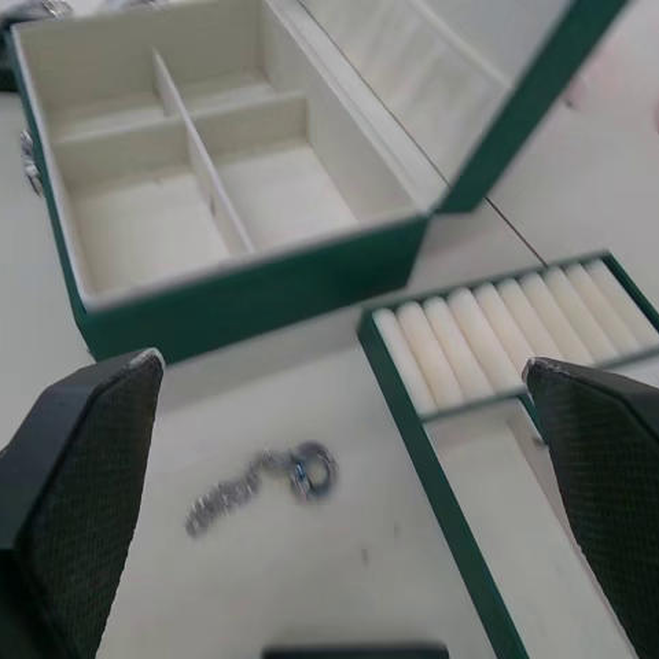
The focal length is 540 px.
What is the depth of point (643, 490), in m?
0.069
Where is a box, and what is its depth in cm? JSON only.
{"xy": [249, 158], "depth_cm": 33.8}
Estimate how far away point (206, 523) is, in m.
0.224
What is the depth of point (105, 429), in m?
0.074
